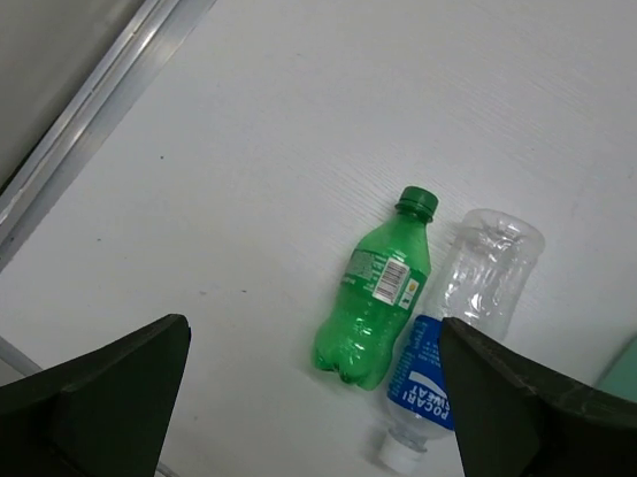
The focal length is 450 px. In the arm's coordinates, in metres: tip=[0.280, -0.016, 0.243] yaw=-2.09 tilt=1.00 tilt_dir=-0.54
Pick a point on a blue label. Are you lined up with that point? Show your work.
Blue label: at (419, 385)
Spot straight below the gripper: (313, 327)
Error right in the picture ≈ 0.076 m
Error up in the picture ≈ -0.042 m
Picture right, in the arm's axes = (cos(yaw), sin(yaw)) = (cos(-2.09), sin(-2.09)) = (-0.496, -0.868)
Picture up, in the arm's axes = (-sin(yaw), cos(yaw)) = (0.868, -0.496)
Move = error right · picture right + error up · picture up = 0.076 · (-0.496, -0.868) + (-0.042) · (0.868, -0.496) = (-0.074, -0.045) m
Goal = tip + move = (0.280, -0.016) + (-0.074, -0.045) = (0.206, -0.061) m
Length of the move = √((-0.074)² + (-0.045)²) = 0.087 m
Lined up (within 0.02 m)? 0.087 ≥ 0.02, so no
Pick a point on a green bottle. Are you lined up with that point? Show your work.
Green bottle: at (388, 270)
Spot straight below the gripper: (313, 327)
Error right in the picture ≈ 0.053 m
Error up in the picture ≈ 0.040 m
Picture right, in the arm's axes = (cos(yaw), sin(yaw)) = (cos(-2.09), sin(-2.09)) = (-0.496, -0.868)
Picture up, in the arm's axes = (-sin(yaw), cos(yaw)) = (0.868, -0.496)
Move = error right · picture right + error up · picture up = 0.053 · (-0.496, -0.868) + 0.040 · (0.868, -0.496) = (0.008, -0.066) m
Goal = tip + move = (0.280, -0.016) + (0.008, -0.066) = (0.288, -0.082) m
Length of the move = √(0.008² + (-0.066)²) = 0.066 m
Lined up (within 0.02 m)? 0.066 ≥ 0.02, so no
